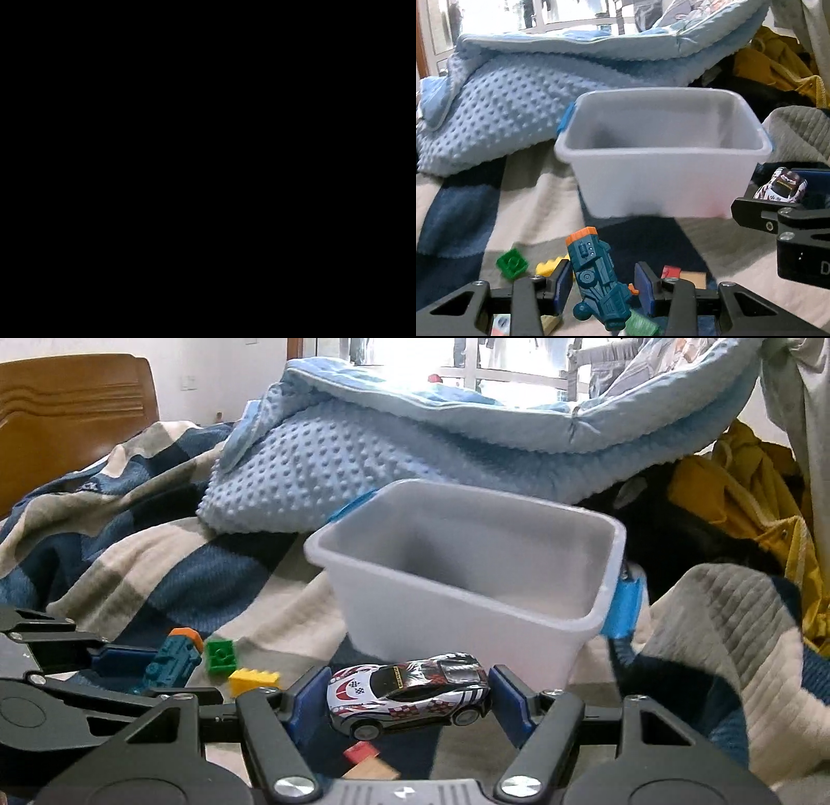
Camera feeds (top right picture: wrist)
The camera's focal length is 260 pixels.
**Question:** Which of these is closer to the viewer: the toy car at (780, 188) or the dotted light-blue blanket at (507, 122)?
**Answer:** That's the toy car.

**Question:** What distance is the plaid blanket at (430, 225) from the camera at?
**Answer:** Its depth is about 32.0 cm.

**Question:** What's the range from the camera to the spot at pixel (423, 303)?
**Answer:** It's roughly 24.1 cm from the lens.

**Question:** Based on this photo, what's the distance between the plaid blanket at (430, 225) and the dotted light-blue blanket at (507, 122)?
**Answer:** Roughly 21.6 cm in a straight line.

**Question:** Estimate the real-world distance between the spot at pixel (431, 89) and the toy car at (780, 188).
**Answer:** That's roughly 71.3 cm.

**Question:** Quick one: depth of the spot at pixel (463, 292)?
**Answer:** Approximately 7.3 cm.

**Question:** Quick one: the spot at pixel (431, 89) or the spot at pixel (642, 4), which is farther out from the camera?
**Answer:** The spot at pixel (642, 4) is the more distant one.

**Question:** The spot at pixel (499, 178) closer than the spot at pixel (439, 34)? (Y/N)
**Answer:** Y

